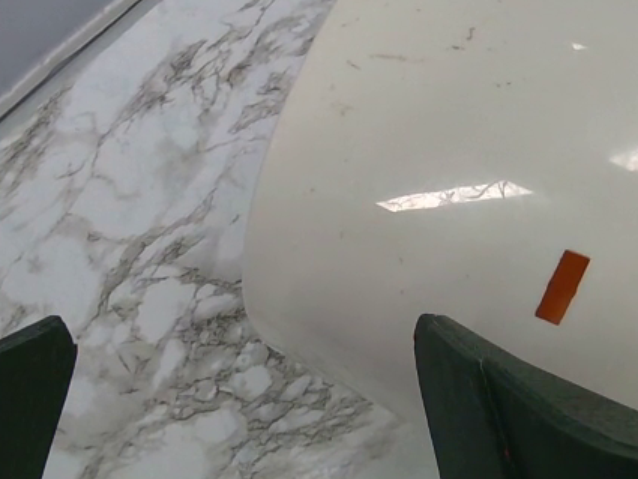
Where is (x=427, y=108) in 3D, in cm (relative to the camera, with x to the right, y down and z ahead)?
(3.5, -4.2, 19.6)

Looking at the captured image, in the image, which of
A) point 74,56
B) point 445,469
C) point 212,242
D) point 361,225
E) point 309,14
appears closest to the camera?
point 445,469

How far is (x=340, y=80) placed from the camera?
20.6 centimetres

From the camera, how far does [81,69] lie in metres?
0.552

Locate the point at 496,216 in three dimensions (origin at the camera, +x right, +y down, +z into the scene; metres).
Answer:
(0.054, -0.007, 0.185)

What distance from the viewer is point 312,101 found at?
20.7cm

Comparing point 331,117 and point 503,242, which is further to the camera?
point 331,117

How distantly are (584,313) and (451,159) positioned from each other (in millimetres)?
60

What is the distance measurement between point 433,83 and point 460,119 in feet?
0.051

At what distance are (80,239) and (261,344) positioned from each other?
0.191 metres

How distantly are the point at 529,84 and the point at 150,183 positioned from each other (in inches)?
14.64

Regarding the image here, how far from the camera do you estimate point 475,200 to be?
0.615 ft

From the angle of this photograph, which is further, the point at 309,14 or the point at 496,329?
the point at 309,14

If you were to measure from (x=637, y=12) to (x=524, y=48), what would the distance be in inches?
1.36

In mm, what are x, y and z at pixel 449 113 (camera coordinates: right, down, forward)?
(41, -40, 193)

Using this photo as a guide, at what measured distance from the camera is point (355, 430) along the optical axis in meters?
0.406

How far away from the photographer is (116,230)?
490 millimetres

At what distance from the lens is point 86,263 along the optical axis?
0.486m

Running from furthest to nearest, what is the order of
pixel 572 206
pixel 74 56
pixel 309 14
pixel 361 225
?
pixel 74 56
pixel 309 14
pixel 361 225
pixel 572 206

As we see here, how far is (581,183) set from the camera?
0.178m

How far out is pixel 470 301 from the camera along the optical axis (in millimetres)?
190

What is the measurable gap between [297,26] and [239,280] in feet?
0.748

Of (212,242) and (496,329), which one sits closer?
(496,329)
